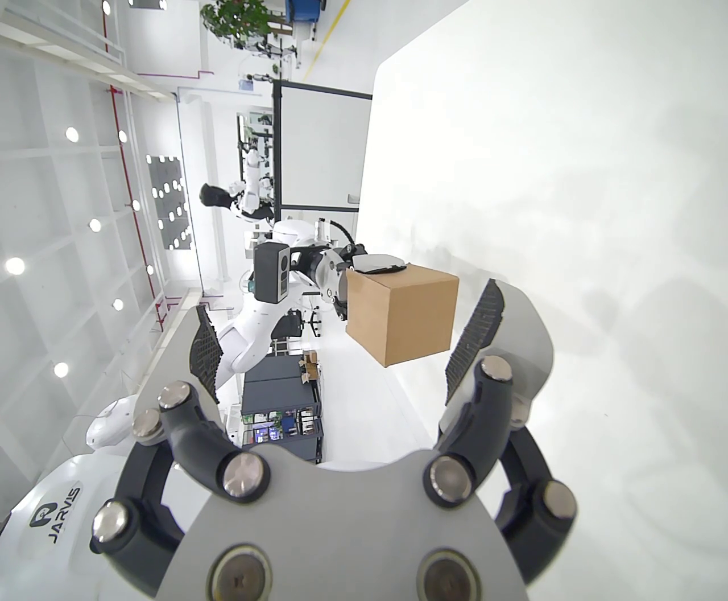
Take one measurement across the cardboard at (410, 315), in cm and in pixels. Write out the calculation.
True size ≈ 11.5 cm
Edges: (348, 315), (454, 315)
Apparent size = 454 - 348 = 106 px
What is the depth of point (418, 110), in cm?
43.7
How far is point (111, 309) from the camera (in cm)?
501.2
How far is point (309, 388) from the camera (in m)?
4.863
